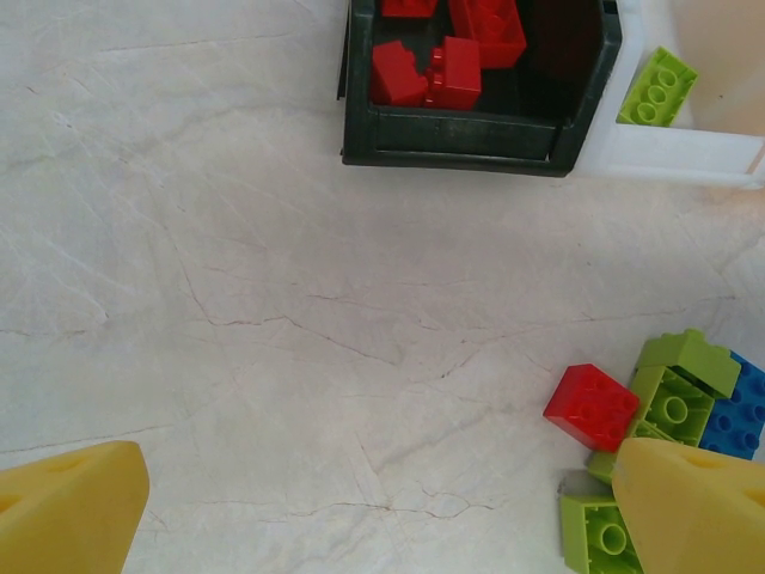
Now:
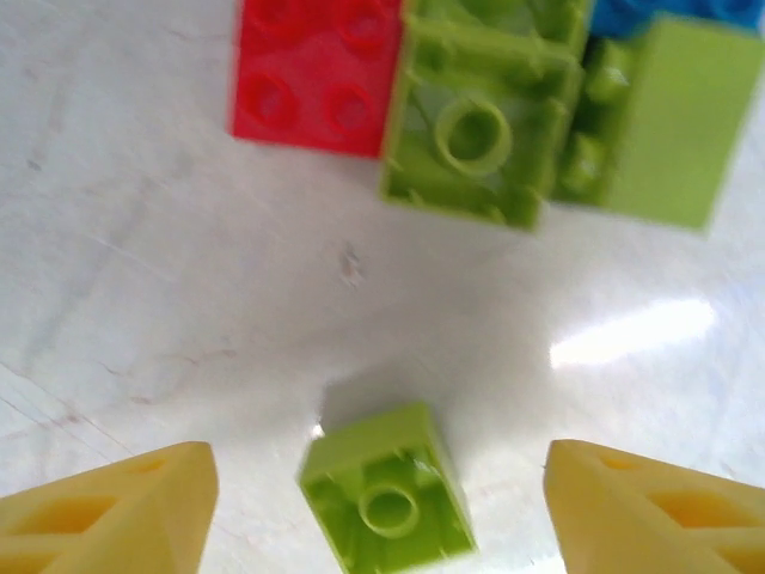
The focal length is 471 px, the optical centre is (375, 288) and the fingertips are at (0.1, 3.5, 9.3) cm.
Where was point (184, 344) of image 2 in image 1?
[468, 493]
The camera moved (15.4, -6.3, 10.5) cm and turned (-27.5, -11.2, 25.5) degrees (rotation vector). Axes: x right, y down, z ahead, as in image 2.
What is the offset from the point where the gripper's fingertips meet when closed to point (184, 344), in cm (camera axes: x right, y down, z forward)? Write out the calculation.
Same point in image 1: (468, 493)
Lens distortion: small
Corrected for the turn = (468, 493) rotated by (27.5, 11.2, -25.5) degrees = (590, 187)
Disparity in x = 590 - 184 = 406 px
Pixels from centre = 590 - 375 = 215 px
Depth = (focal length × move right - pixels from centre × move ahead) / disparity = (471 × 15.4 - 215 × 10.5) / 406 = (7253.4 - 2257.5) / 406 = 4995.9 / 406 = 12.3 cm
Right of the camera = (x - centre x) × depth / focal length = (184 - 375) × 12.3 / 471 = -5.0 cm
Down from the camera = (y - centre y) × depth / focal length = (344 - 288) × 12.3 / 471 = 1.5 cm
From the fingertips = (right, down, depth) - fingertips = (-5.0, 1.5, 12.3) - (0.1, 3.5, 9.3) = (-5.1, -2.0, 3.0) cm
Between the fingers? no
